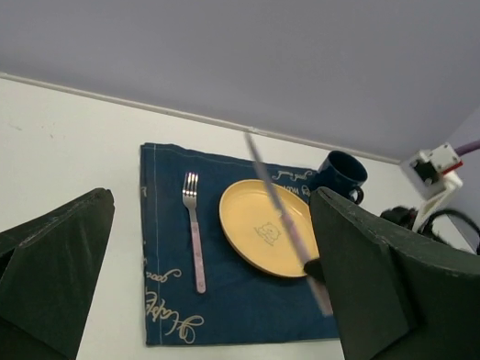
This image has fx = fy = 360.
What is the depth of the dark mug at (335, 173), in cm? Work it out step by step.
True span ~ 8.9 cm
Edge pixels: (318, 169), (363, 181)
Span in the image = sqrt((363 - 318)**2 + (181 - 169)**2) = 47 px
Depth = focal length * true span / span in the image = 360 * 8.9 / 47 = 68.2 cm
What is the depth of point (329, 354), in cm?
48.6
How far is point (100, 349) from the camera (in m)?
0.39
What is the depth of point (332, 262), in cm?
12.3
